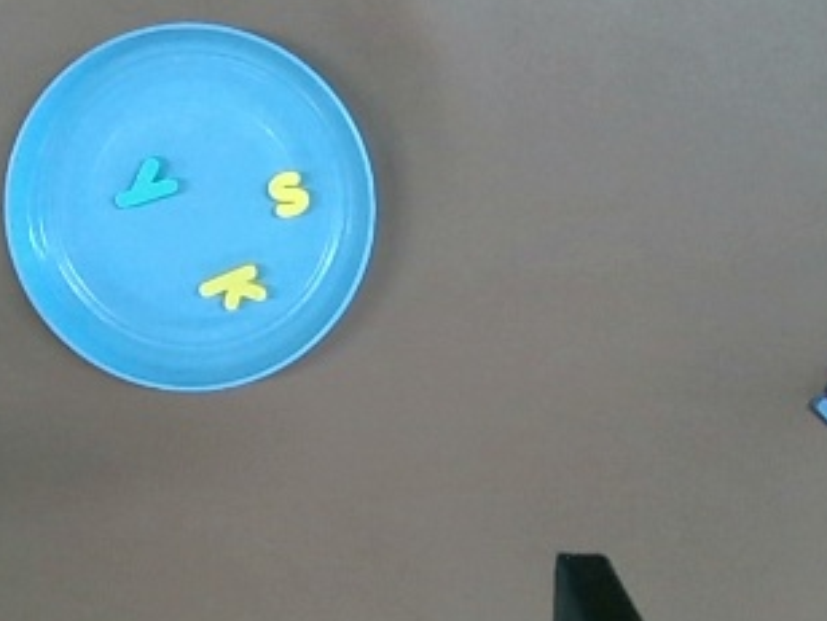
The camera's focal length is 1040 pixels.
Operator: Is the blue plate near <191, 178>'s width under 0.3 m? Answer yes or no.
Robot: Yes
